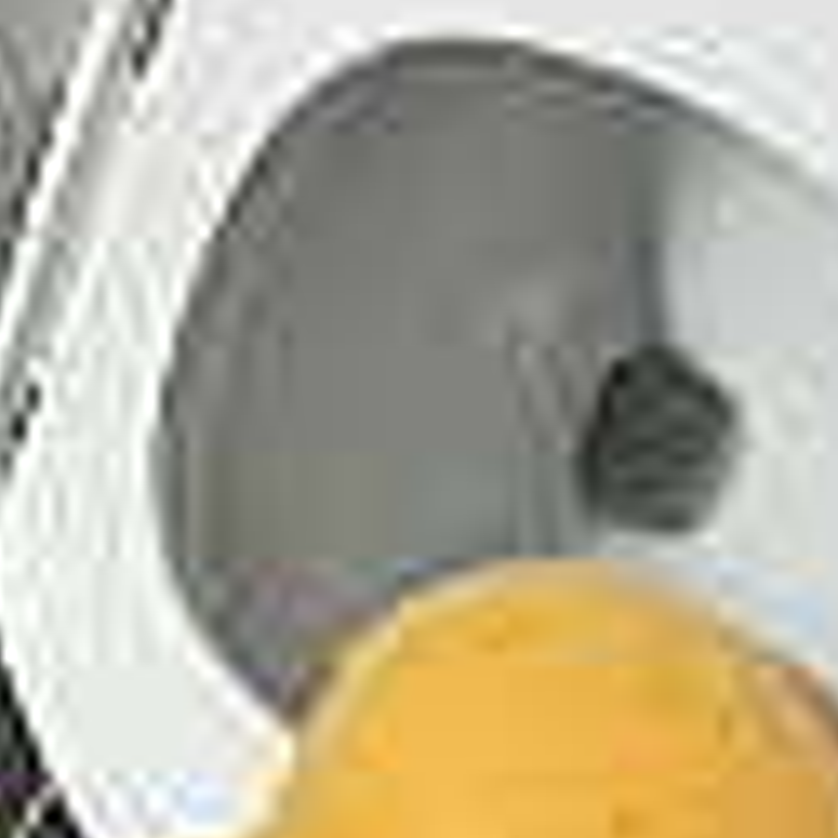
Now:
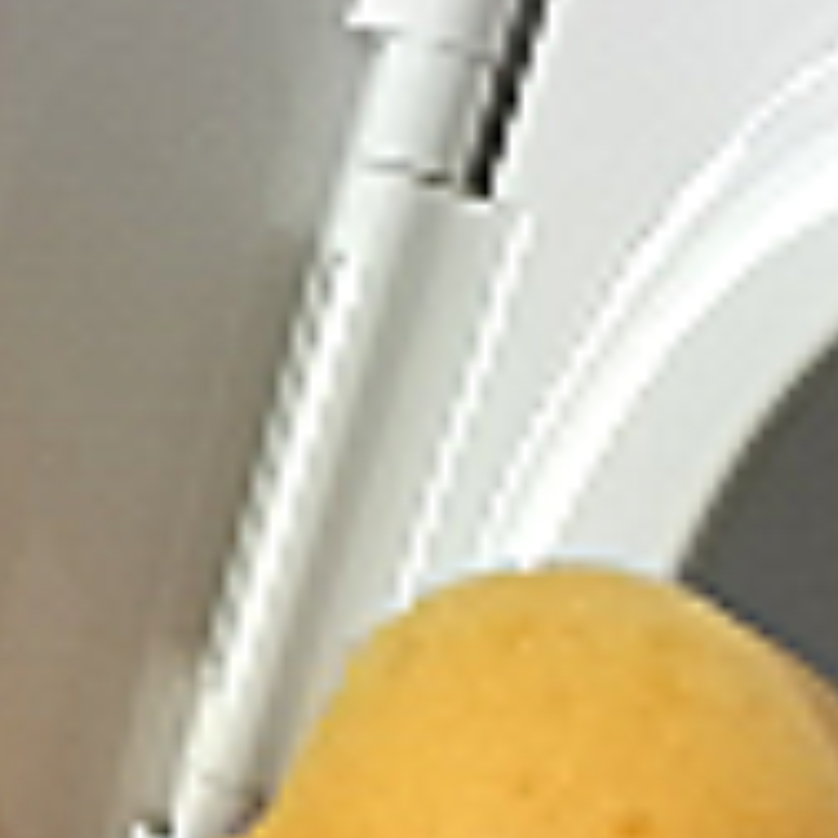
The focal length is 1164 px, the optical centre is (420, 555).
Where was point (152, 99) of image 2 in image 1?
out of view
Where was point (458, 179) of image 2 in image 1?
[125, 63]
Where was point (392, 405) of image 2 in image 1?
[94, 175]
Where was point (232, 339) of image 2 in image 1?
[20, 135]
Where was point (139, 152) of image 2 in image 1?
out of view
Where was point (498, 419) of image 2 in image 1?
[141, 183]
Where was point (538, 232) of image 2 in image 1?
[164, 92]
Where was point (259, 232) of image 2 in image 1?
[36, 82]
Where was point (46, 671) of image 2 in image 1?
out of view
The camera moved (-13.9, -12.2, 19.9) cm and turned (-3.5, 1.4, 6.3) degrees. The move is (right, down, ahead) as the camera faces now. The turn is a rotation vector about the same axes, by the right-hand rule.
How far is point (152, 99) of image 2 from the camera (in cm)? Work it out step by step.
Match in image 1: out of view, so can't triangulate
Depth by eye ≈ 18.7 cm
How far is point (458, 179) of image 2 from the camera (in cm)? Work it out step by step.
Match in image 1: (125, 63)
Lens distortion: small
With the camera's turn undone = (125, 63) rotated by (3.5, -1.4, -6.3) degrees = (28, 12)
Disparity in x = 28 - 458 = -430 px
Pixels from centre = 28 - 420 = -392 px
Depth = (focal length × move right - pixels from centre × move ahead) / disparity = (1164 × (-13.9) - (-392) × 19.9) / (-430) = (-16179.6 - (-7800.8)) / (-430) = -8378.8 / (-430) = 19.5 cm
